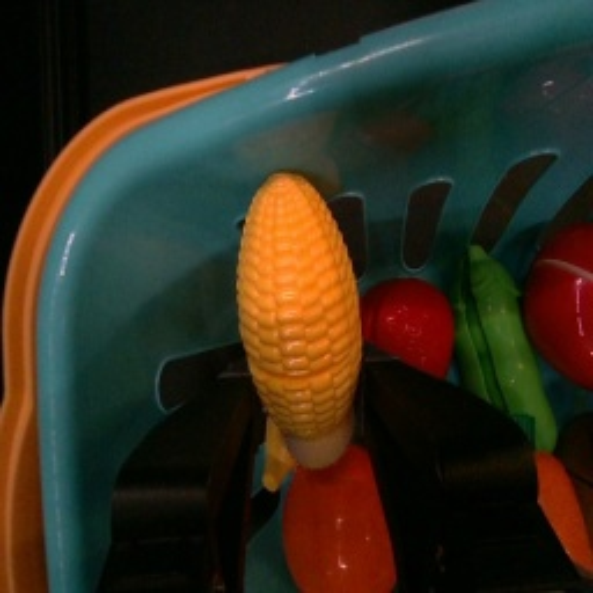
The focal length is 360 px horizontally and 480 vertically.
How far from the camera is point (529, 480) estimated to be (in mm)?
72

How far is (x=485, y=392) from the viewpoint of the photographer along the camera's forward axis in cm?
15.6

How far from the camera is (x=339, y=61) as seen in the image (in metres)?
0.089

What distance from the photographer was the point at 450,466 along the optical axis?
0.071 meters

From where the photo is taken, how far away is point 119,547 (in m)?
0.069

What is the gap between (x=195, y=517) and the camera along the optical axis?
2.71 inches

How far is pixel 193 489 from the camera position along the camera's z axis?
0.070 metres

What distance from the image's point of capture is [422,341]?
5.94 inches

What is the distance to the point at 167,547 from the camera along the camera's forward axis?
2.71 inches
